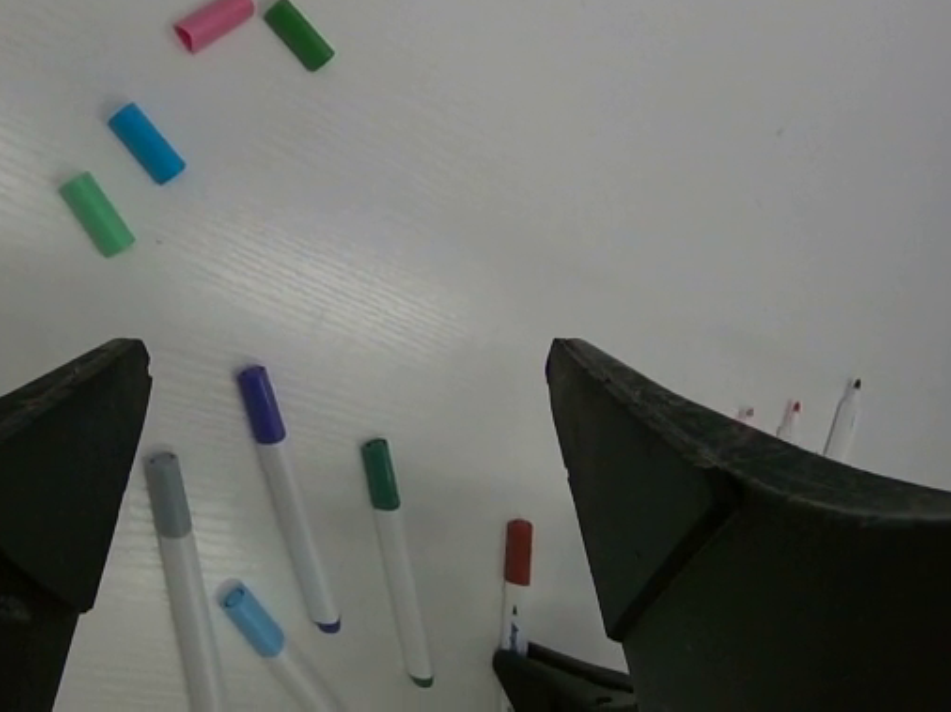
what's the side-to-side gap from the fingers to the red cap at <517, 543>
Report lengths in centimeters. A rough figure will do. Leave out the unit. Positive means right.
8
how far r the fingers from the pink cap at <217, 17>
Report lengths in centimeters. A rough figure will do. Leave out the unit.
18
does the green cap at <376, 453> fall within 8 centimetres of gripper tips
No.
